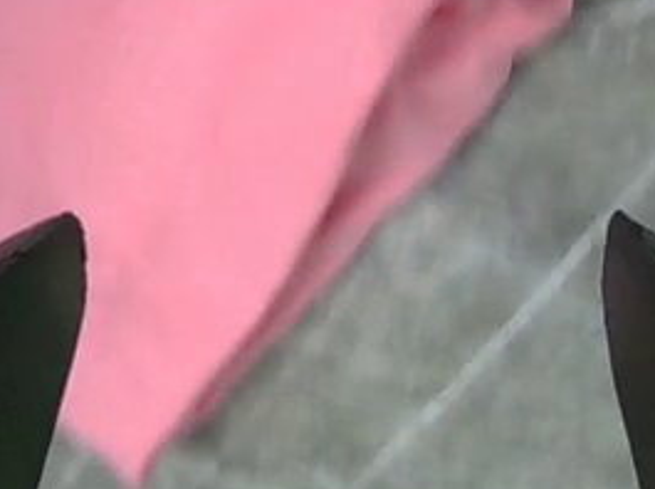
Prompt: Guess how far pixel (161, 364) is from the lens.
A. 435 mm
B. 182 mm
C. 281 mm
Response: C

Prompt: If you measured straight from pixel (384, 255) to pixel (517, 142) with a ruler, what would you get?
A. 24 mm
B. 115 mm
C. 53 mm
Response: C

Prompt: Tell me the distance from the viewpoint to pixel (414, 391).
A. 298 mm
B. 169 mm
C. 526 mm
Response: A

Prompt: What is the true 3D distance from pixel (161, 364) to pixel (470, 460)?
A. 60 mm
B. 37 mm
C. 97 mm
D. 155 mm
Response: C

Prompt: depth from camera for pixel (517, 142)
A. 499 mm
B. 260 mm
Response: B

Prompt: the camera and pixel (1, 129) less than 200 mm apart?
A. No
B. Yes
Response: A

